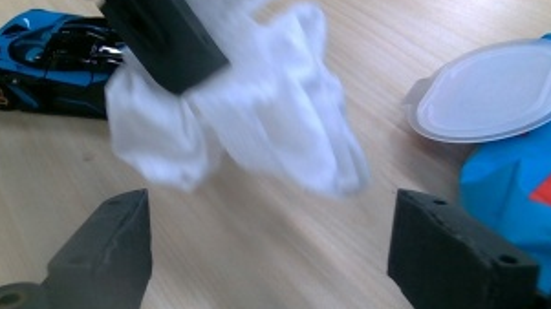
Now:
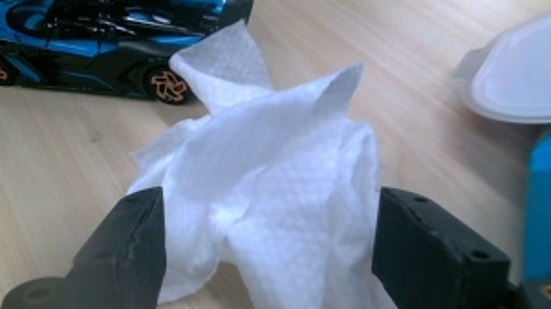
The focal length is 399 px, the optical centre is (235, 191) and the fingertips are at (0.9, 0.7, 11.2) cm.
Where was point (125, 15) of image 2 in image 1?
[115, 49]
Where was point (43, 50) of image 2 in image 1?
[41, 79]
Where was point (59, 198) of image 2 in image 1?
[55, 210]
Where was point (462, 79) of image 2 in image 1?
[410, 105]
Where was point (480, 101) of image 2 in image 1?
[422, 124]
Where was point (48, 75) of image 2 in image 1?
[46, 102]
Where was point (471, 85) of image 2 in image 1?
[416, 110]
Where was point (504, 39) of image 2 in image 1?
[446, 70]
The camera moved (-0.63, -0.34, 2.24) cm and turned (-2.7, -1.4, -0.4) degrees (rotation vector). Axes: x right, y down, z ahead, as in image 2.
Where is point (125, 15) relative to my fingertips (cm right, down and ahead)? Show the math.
Same point in image 1: (115, 49)
Lens distortion: small
Corrected for the turn = (115, 49) rotated by (2.7, 1.4, 0.4) degrees = (125, 28)
Disparity in y = 28 − 15 = 13 px
Pixels from centre = 28 − 191 = -163 px
Depth = (focal length × move down − pixels from centre × move ahead) ÷ disparity = (399 × (-0.34) − (-163) × 2.24) ÷ 13 = (-135.66 − (-365.12)) ÷ 13 = 229.46 ÷ 13 = 17.7 cm
Right of the camera = (x − centre x) × depth ÷ focal length = (125 − 235) × 17.7 ÷ 399 = -4.9 cm
Down from the camera = (y − centre y) × depth ÷ focal length = (15 − 191) × 17.7 ÷ 399 = -7.8 cm
Offset = (right, down, depth) − fingertips = (-4.9, -7.8, 17.7) − (0.9, 0.7, 11.2) = (-5.8, -8.5, 6.5) cm
Would the fingertips close on that exact spot? no
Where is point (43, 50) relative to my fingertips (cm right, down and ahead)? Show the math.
Same point in image 1: (41, 79)
Lens distortion: small
Corrected for the turn = (41, 79) rotated by (2.7, 1.4, 0.4) degrees = (51, 59)
Disparity in y = 59 − 50 = 9 px, too small to triangulate
Estimated depth ≈ 17.8 cm
Right of the camera = (x − centre x) × depth ÷ focal length = (43 − 235) × 17.8 ÷ 399 = -8.6 cm
Down from the camera = (y − centre y) × depth ÷ focal length = (50 − 191) × 17.8 ÷ 399 = -6.3 cm
Offset = (right, down, depth) − fingertips = (-8.6, -6.3, 17.8) − (0.9, 0.7, 11.2) = (-9.5, -7.0, 6.6) cm
Would the fingertips close on that exact spot? no
